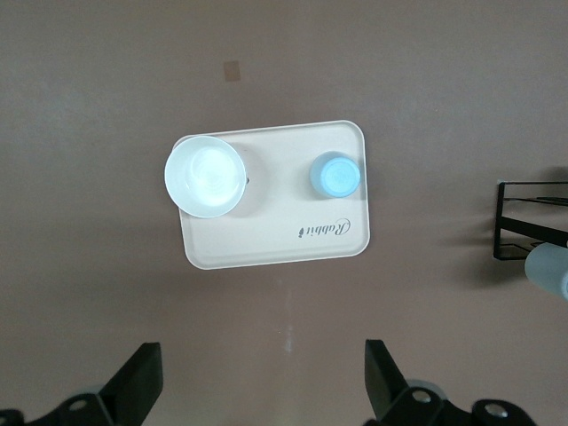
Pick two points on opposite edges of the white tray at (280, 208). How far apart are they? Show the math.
Physical size ≈ 22.0 cm
Edges: (267, 128), (280, 262)
Size in pixels = √((280 − 267)² + (262 − 128)²) = 135 px
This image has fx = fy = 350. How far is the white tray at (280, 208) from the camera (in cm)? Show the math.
Depth = focal length × physical size ÷ size in pixels = 350 × 22.0 ÷ 135 = 57.0 cm
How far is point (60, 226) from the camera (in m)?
0.57
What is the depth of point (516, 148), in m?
0.55
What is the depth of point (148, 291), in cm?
59.2
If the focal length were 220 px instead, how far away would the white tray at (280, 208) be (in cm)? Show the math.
Depth = focal length × physical size ÷ size in pixels = 220 × 22.0 ÷ 135 = 35.9 cm
